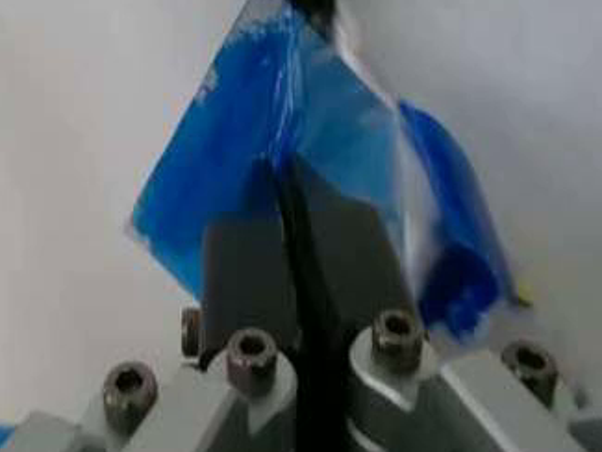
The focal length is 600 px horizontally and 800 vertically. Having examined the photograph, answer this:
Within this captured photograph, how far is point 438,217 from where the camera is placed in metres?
0.370

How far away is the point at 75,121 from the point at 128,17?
3.78 inches

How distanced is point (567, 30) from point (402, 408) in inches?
14.73

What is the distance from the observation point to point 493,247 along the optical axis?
1.286 feet

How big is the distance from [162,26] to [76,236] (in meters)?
0.188

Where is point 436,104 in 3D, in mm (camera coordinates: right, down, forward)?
(94, -66, 443)

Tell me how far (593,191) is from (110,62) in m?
0.373

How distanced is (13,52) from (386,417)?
51.8 cm

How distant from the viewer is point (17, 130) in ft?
1.758

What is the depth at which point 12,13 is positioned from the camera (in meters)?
0.497

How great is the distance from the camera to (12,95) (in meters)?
0.524

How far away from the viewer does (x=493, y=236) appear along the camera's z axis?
1.306ft

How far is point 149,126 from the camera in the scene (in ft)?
1.644

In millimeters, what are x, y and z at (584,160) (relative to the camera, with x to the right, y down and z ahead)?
(188, -34, 434)

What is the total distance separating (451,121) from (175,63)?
215 mm

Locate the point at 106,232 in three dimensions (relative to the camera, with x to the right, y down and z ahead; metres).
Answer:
(-0.185, 0.004, 0.548)

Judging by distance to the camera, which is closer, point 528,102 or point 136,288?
point 528,102

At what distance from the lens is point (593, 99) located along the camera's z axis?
41.9 cm

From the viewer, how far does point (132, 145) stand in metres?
0.510
